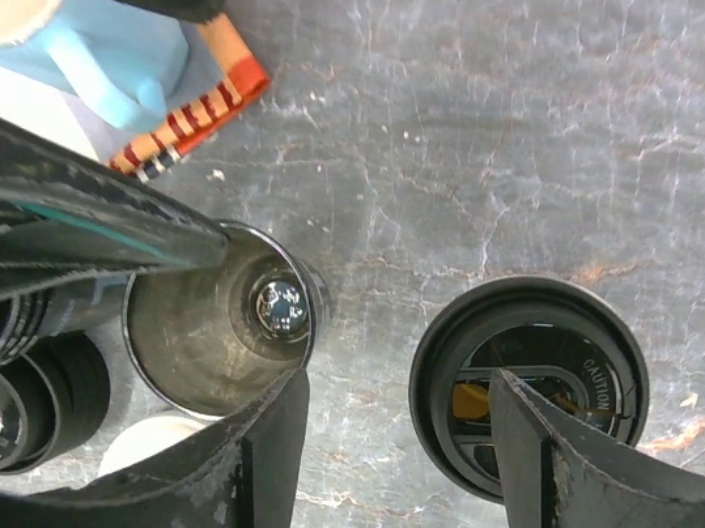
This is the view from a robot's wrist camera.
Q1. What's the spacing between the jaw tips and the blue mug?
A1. Looks like 214 mm.

